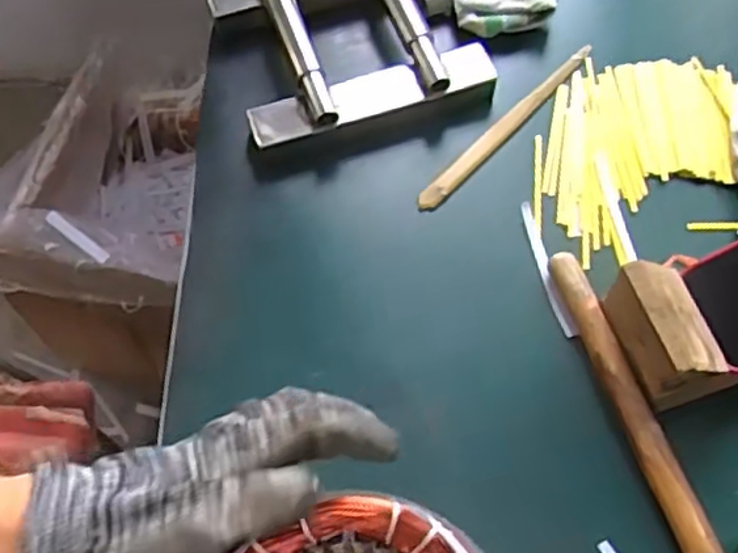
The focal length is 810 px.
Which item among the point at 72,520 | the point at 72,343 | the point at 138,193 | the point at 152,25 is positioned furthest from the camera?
the point at 152,25

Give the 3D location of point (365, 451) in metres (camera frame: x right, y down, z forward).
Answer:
(-0.002, 0.075, 0.348)

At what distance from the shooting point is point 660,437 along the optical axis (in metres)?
0.512

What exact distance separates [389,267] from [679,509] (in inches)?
9.72

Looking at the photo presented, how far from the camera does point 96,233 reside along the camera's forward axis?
0.952m

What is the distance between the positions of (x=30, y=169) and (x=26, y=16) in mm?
610

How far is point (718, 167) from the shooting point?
625mm

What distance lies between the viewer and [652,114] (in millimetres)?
654

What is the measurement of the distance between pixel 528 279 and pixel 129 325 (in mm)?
700

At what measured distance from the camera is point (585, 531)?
0.501m

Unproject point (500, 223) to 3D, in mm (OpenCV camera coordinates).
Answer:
(98, -40, 604)

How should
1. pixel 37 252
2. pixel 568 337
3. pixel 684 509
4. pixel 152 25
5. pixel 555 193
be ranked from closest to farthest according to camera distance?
1. pixel 684 509
2. pixel 568 337
3. pixel 555 193
4. pixel 37 252
5. pixel 152 25

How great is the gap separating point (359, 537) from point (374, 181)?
0.328 metres

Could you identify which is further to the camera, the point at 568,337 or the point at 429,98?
the point at 429,98

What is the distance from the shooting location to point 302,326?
1.851ft

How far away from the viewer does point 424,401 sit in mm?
544

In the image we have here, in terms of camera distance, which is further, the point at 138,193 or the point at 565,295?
the point at 138,193

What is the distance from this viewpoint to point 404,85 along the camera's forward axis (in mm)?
644

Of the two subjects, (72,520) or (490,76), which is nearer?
(72,520)

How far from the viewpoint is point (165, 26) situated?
1534 mm

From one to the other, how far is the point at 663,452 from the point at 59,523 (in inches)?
14.40

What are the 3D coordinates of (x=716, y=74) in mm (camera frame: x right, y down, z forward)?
(286, -167, 668)

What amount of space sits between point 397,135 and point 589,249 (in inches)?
6.93
